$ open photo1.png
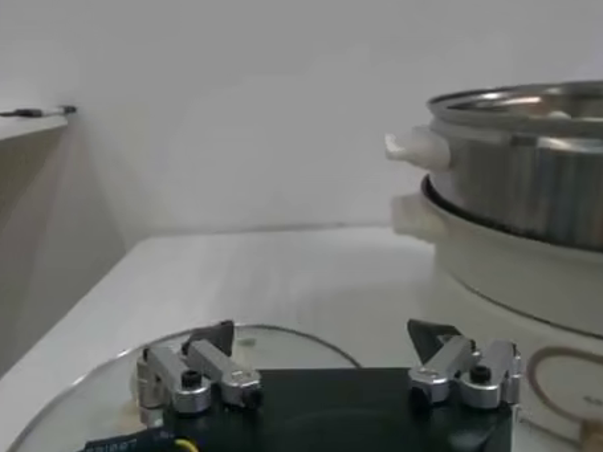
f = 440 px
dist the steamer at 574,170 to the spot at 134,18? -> 64.3cm
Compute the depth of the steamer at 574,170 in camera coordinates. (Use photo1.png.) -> 23.8cm
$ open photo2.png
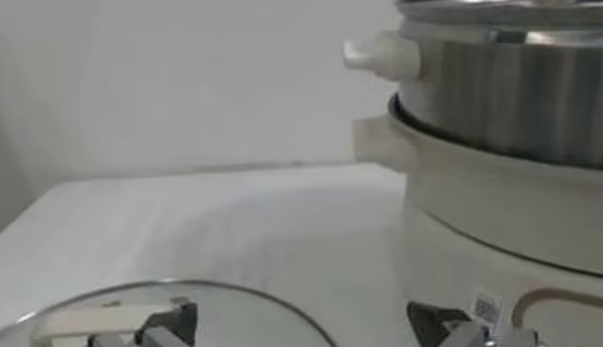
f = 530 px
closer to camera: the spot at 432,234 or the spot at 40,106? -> the spot at 432,234
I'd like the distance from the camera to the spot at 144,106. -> 71.1cm
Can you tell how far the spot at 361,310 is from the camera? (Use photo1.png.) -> 48.6cm
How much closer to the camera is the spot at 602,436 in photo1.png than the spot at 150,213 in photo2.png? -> 34.0cm
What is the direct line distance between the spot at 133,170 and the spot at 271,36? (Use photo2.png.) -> 26.9cm
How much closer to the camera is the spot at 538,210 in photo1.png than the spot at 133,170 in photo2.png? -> 48.0cm
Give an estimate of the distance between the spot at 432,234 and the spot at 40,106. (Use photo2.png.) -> 59.1cm
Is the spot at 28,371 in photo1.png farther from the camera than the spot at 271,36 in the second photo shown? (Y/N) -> N
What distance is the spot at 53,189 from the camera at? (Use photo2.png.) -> 70.3cm
